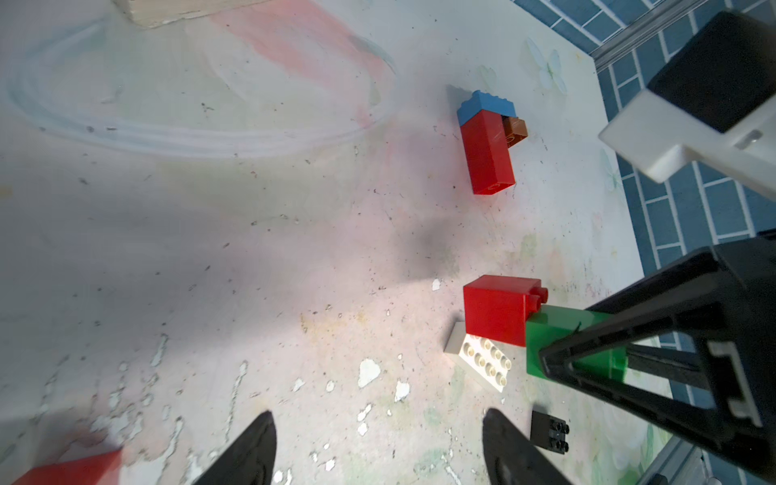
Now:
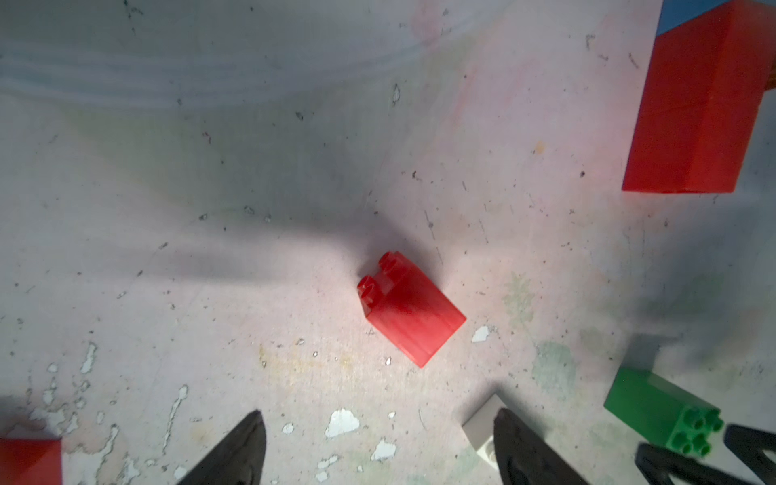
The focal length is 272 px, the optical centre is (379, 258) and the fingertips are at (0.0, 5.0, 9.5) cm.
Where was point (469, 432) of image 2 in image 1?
[449, 353]
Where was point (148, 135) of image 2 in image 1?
[215, 174]
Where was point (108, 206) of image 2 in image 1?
[185, 220]
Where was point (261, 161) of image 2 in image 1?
[288, 187]
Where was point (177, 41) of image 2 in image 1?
[233, 123]
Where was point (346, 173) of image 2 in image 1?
[338, 191]
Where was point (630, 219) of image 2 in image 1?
[483, 208]
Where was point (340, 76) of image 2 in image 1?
[326, 141]
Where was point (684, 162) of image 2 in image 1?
[493, 176]
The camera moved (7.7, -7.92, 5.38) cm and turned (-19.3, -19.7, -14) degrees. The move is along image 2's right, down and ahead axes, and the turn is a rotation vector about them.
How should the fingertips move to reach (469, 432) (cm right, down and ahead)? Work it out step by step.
Match in image 1: (449, 353)
Lens distortion: small
With the camera's turn undone = (449, 353) rotated by (19.3, 19.7, 14) degrees = (536, 291)
Parallax in y = 291 - 432 = -141 px
Pixels from centre = 291 - 258 = 33 px
Depth = (focal length × move down - pixels from centre × move ahead) / parallax = (272 × (-7.92) - 33 × 5.38) / (-141) = (-2154.24 - 177.54) / (-141) = -2331.78 / (-141) = 16.5 cm
Right of the camera ≈ 5.4 cm
Down from the camera ≈ 9.8 cm
From the fingertips = (right, down, depth) - fingertips = (5.4, 9.8, 16.5) - (0.0, 5.0, 9.5) = (5.4, 4.8, 7.0) cm
Between the fingers? no
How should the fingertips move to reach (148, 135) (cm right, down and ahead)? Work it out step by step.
Match in image 1: (215, 174)
Lens distortion: small
With the camera's turn undone = (215, 174) rotated by (19.3, 19.7, 14) degrees = (342, 47)
Parallax in x = 342 - 148 = 194 px
Pixels from centre = 342 - 379 = -37 px
Depth = (focal length × move right - pixels from centre × move ahead) / parallax = (272 × 7.7 - (-37) × 5.38) / 194 = (2094.4 - (-199.06)) / 194 = 2293.46 / 194 = 11.8 cm
Right of the camera ≈ -10.0 cm
Down from the camera ≈ -5.0 cm
From the fingertips = (right, down, depth) - fingertips = (-10.0, -5.0, 11.8) - (0.0, 5.0, 9.5) = (-10.0, -10.0, 2.3) cm
Between the fingers? no
